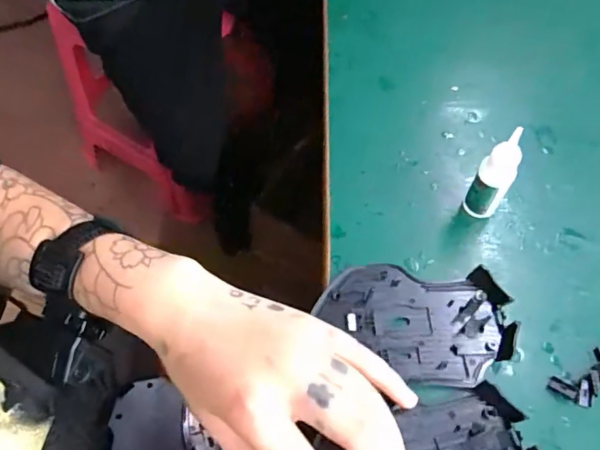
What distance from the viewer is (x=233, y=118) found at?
0.849m

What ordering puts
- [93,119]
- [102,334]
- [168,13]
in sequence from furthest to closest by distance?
[93,119] → [168,13] → [102,334]

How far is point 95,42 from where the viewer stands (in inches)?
30.62

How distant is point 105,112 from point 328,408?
1.054 m

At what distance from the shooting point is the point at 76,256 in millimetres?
309

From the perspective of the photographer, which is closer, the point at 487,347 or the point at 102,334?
the point at 487,347

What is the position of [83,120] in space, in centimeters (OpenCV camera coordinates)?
(-50.6, -24.3, 115.3)

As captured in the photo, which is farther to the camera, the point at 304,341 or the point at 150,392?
the point at 150,392

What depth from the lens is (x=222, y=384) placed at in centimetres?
24.0

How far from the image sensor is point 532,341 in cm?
30.2

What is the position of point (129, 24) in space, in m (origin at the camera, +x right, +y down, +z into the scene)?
(-0.269, -0.315, 0.778)

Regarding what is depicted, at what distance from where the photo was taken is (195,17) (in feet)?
2.701

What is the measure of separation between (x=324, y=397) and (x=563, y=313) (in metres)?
0.173

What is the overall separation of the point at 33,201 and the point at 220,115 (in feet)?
1.768

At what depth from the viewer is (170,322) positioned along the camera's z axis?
27.0 cm

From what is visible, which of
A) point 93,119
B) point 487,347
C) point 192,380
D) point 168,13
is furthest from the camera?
point 93,119

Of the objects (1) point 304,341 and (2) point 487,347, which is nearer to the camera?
(1) point 304,341

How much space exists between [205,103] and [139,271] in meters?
0.598

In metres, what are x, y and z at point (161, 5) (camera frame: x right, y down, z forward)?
(-0.223, -0.351, 0.794)

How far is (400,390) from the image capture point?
0.272 metres

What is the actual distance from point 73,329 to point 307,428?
0.565 ft

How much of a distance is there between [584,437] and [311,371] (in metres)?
0.157

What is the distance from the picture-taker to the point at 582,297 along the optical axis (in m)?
0.318
